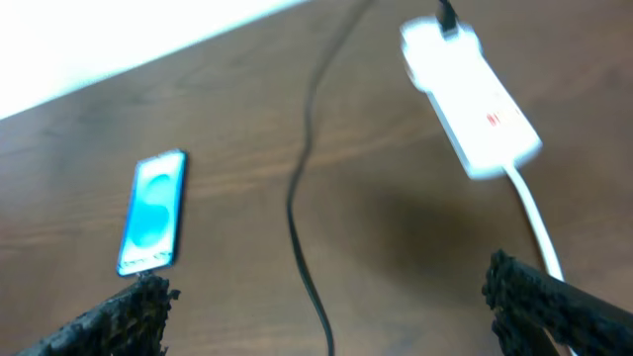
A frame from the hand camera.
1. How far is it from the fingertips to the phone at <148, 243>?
33.1 cm
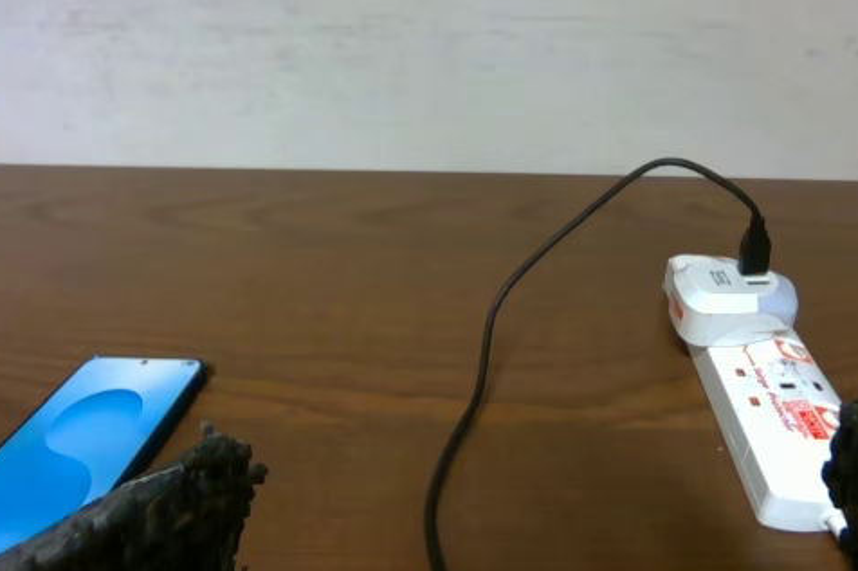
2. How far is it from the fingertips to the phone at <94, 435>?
29.9 cm
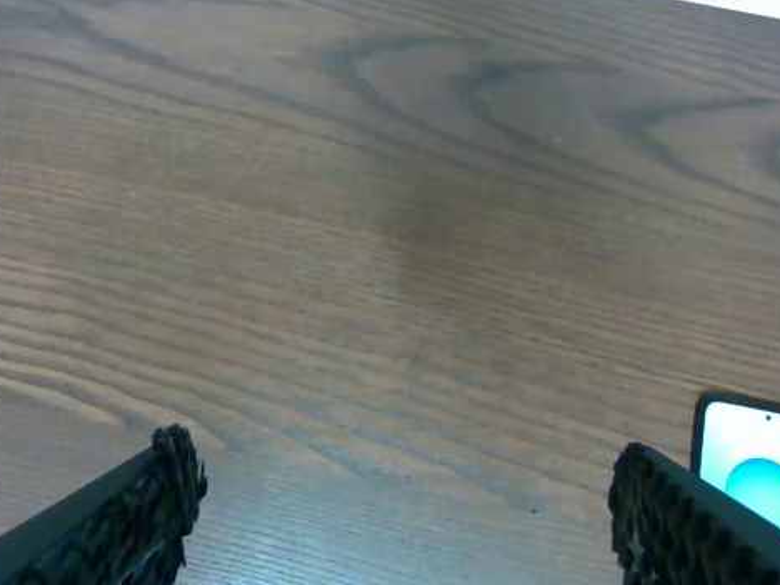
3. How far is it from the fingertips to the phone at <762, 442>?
29.2 cm
